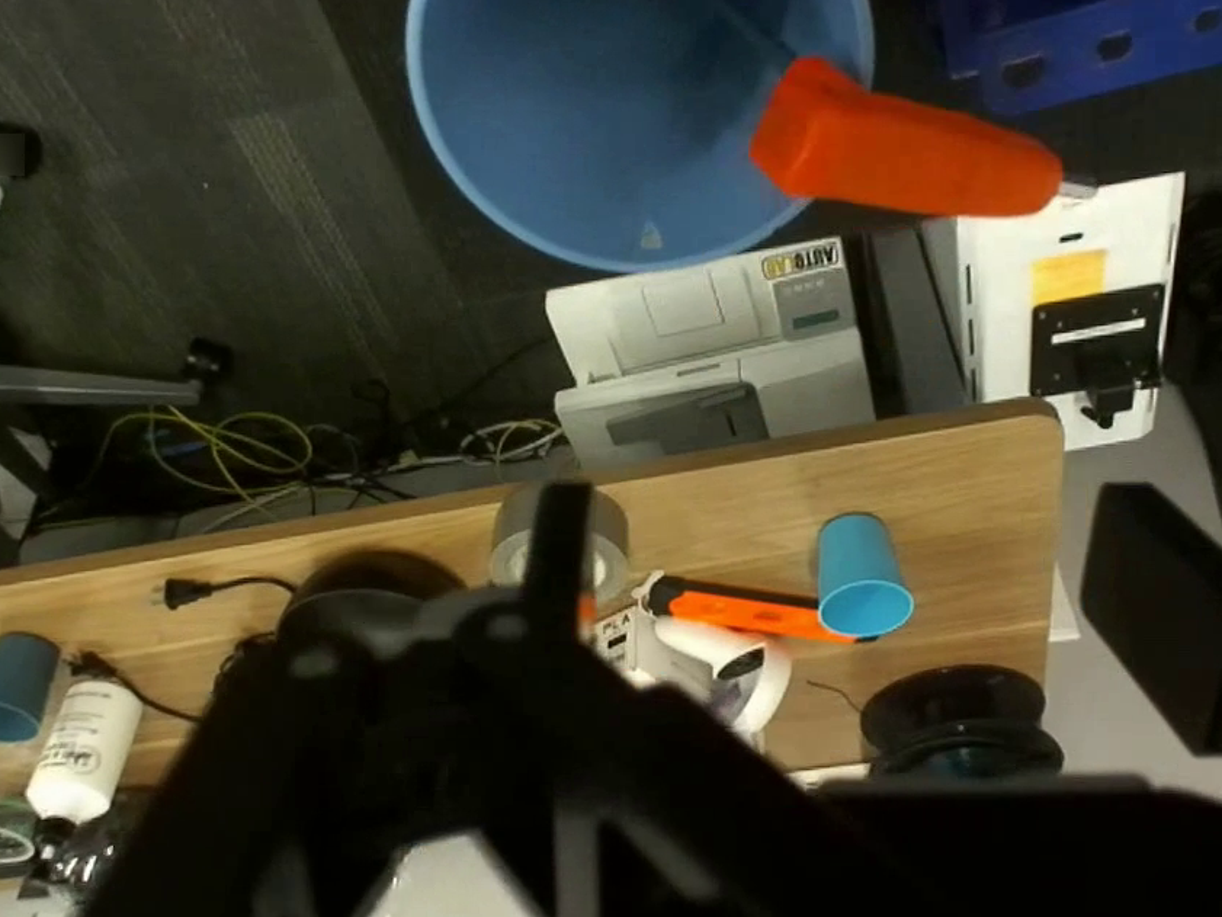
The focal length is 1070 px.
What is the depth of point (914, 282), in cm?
138.4
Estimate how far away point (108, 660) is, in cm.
105.4
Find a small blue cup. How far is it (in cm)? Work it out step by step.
Pixel: (863, 590)
Edges: (862, 513), (867, 636)
Apparent size = √((867 − 862)² + (636 − 513)²) = 123 px
Real size ≈ 9.7 cm
Distance = focal length × real size ÷ apparent size = 1070 × 9.7 ÷ 123 = 84.4 cm
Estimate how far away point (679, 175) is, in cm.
24.3
